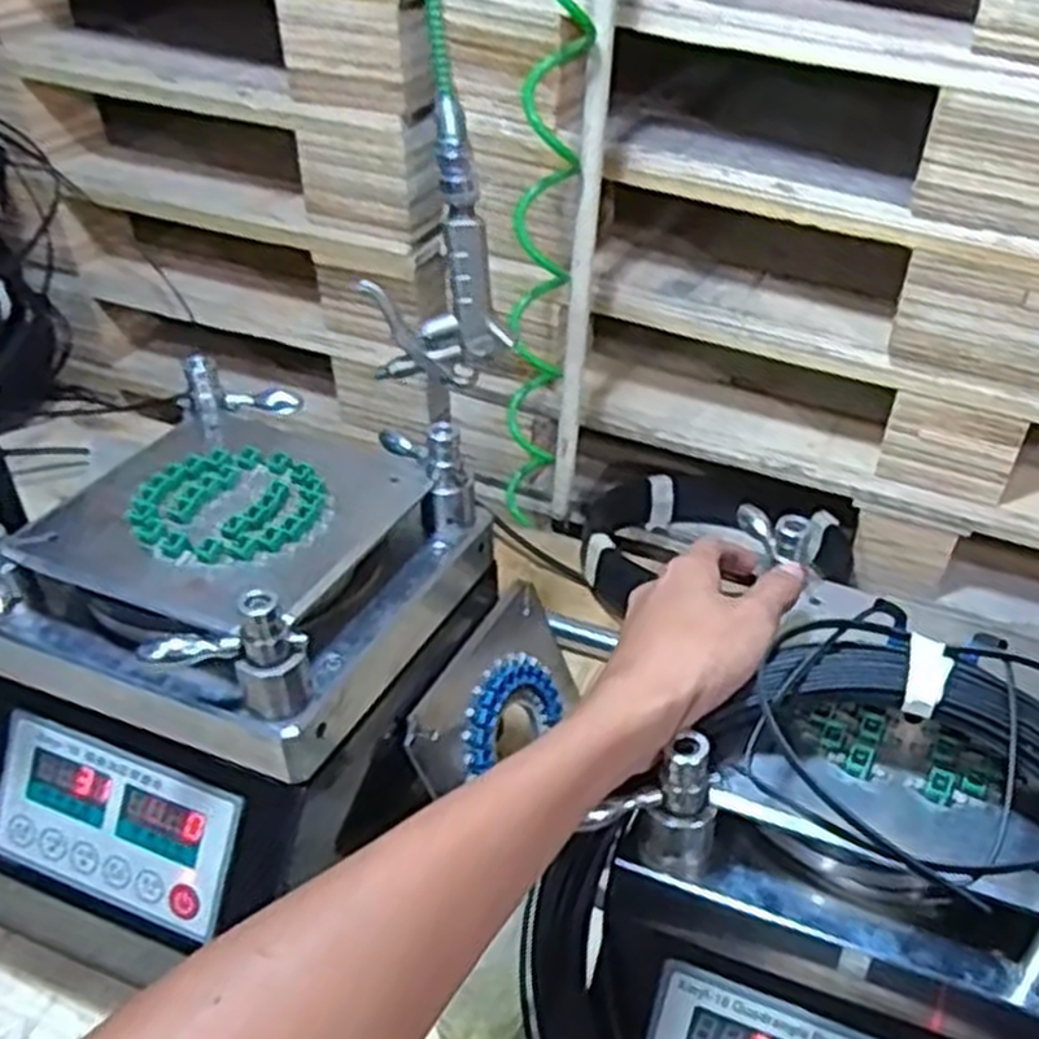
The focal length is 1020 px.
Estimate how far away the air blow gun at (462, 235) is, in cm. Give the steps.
Opposite edges: (436, 100), (493, 363)
Physical size ≈ 17.1 cm
Apparent size = √((493 - 436)² + (363 - 100)²) = 269 px
Distance from the camera = focal length × physical size / apparent size = 1020 × 17.1 / 269 = 64.8 cm
